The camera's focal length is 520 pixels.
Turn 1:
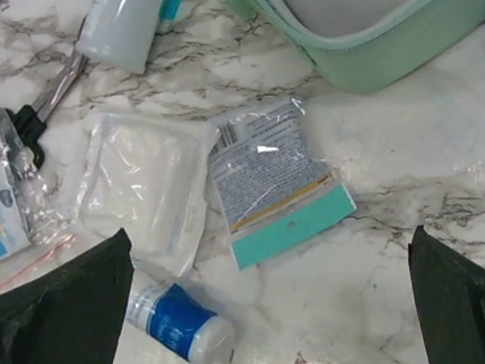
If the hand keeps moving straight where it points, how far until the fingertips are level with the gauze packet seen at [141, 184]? About 134 millimeters.
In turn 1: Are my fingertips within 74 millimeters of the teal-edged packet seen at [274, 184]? No.
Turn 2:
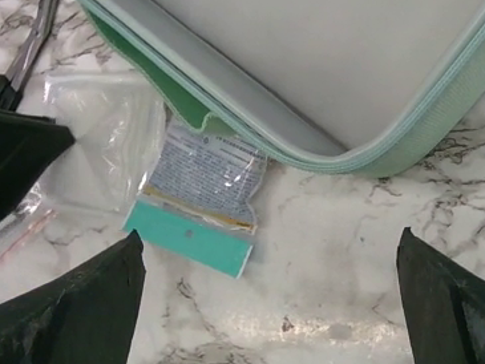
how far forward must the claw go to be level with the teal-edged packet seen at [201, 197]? About 97 millimeters.
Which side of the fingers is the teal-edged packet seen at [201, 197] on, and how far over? 42 millimeters left.
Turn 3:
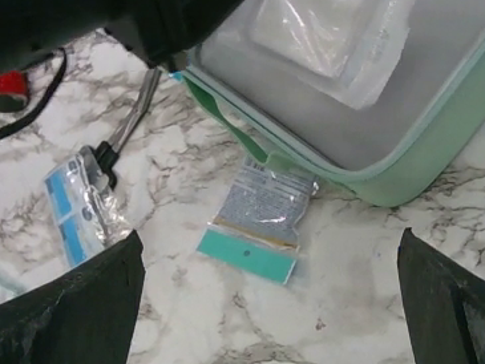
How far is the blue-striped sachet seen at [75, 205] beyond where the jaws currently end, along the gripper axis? About 214 millimeters.
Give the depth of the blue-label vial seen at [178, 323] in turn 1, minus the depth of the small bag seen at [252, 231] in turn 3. -81 millimeters.
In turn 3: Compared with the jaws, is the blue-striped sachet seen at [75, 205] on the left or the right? Left.
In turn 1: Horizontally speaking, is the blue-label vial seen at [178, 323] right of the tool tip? No.
